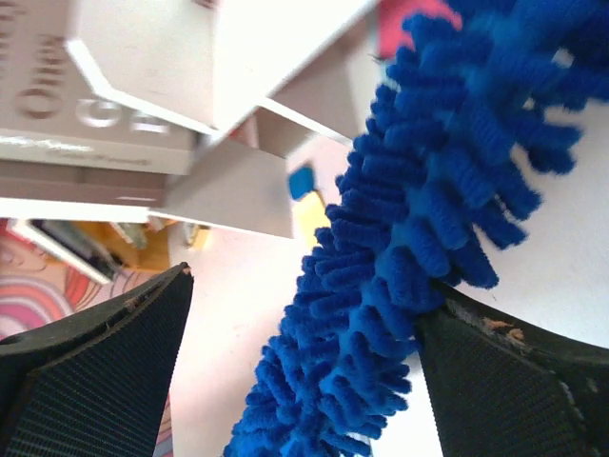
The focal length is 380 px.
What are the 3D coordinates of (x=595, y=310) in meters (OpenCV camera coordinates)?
(0.241, 0.064, 0.309)

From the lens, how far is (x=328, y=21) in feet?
0.764

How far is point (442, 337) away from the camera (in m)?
0.113

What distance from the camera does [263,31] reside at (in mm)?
288

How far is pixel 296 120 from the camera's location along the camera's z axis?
1.048ft

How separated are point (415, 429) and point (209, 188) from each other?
395mm

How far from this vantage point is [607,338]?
0.300 m

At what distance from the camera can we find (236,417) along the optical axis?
64.6 cm

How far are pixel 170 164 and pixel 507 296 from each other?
0.335 metres

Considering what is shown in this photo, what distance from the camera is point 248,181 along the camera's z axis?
0.586 meters

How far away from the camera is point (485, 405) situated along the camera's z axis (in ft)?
0.286

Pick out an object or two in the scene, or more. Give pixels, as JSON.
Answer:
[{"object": "duster", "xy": [419, 239]}]

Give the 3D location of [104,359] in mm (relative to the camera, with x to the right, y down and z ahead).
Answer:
(-45, 29, 85)

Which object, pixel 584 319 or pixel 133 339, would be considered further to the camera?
pixel 584 319

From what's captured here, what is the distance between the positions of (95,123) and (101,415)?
0.266 m

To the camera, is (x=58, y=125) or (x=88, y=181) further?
(x=88, y=181)

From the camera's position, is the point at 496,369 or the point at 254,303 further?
the point at 254,303

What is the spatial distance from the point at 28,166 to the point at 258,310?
0.421m
